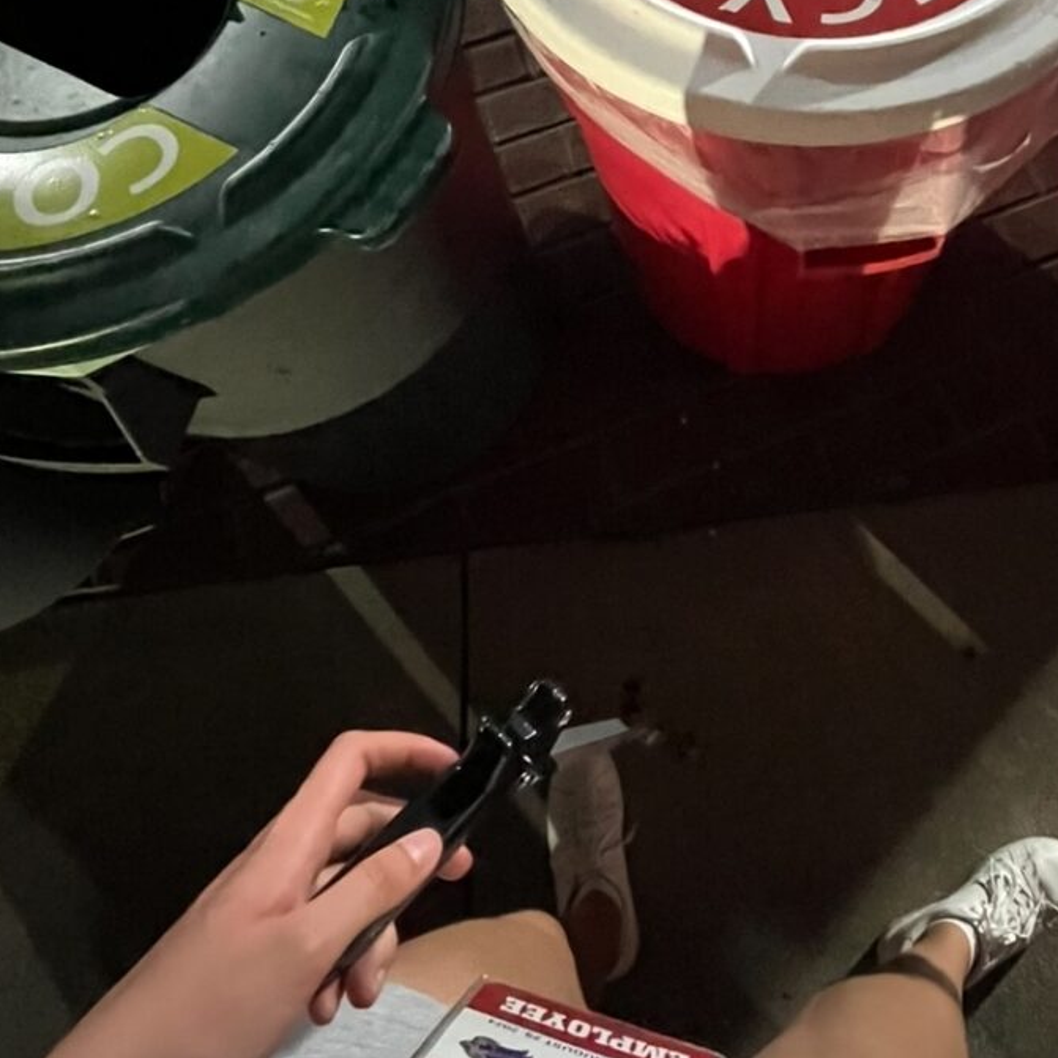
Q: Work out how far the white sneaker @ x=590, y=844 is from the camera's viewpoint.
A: Roughly 4.9ft
